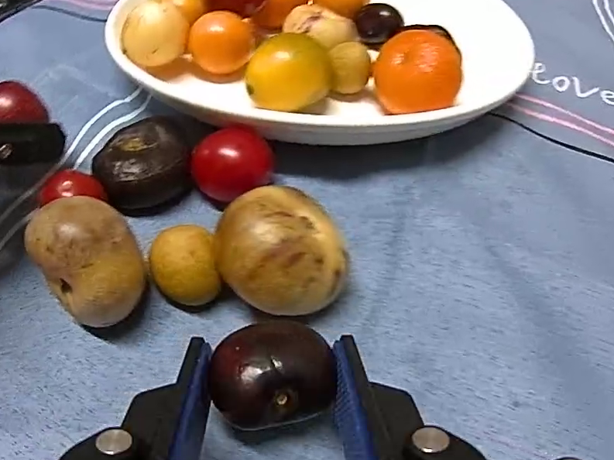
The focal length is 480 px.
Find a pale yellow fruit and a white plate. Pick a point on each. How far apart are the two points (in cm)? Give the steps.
Pale yellow fruit: pixel (183, 272), depth: about 15.1 cm
White plate: pixel (493, 37), depth: about 26.1 cm
Difference in the image plane: about 21.5 cm
Depth difference = 26.1 - 15.1 = 11.0 cm
Distance = sqrt(difference in the image plane^2 + depth difference^2) = sqrt(21.5^2 + 11.0^2) = 24.2 cm
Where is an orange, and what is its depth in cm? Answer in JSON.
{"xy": [416, 73], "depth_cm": 20.1}
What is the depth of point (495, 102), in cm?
19.1
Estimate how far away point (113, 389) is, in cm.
14.1
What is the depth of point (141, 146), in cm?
19.0
